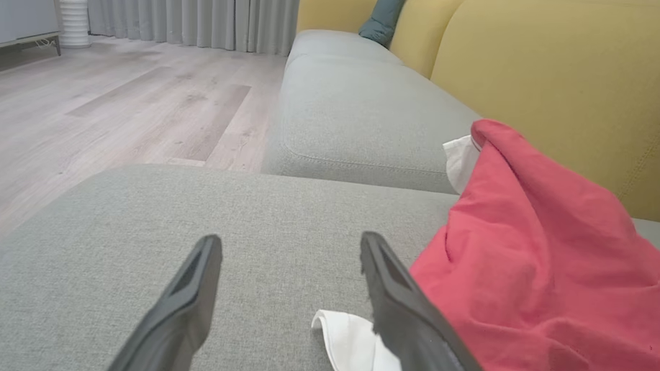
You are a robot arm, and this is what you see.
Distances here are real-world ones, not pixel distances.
Query: Compute the norm of the vector from the spot at 241,93 to the spot at 407,5.
Result: As the crow flies, the spot at 241,93 to the spot at 407,5 is 1.08 m.
Query: What's the straight distance from the garment located at 549,270 over to the spot at 111,326?
Result: The estimated distance from the spot at 111,326 to the garment located at 549,270 is 0.31 m.
Query: How far is the garment located at 549,270 from me, looking through this camera?
Result: The distance from the camera to the garment located at 549,270 comes out to 0.27 m.
